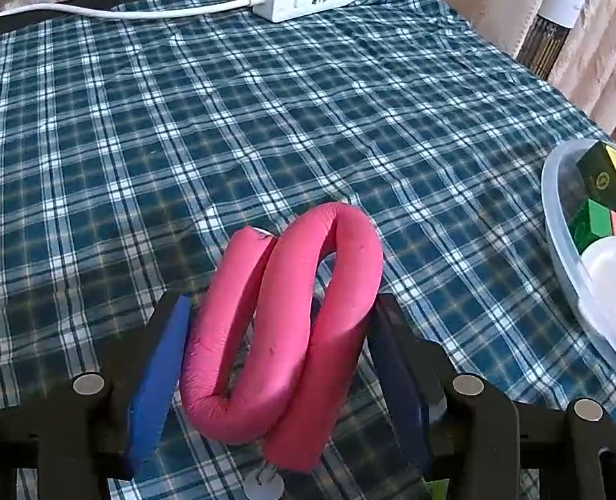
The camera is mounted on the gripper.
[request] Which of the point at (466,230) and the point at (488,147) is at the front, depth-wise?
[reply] point at (466,230)
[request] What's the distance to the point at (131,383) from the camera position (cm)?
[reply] 8.1
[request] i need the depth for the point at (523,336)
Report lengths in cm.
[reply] 20.2
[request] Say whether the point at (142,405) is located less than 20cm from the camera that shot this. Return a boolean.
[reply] true
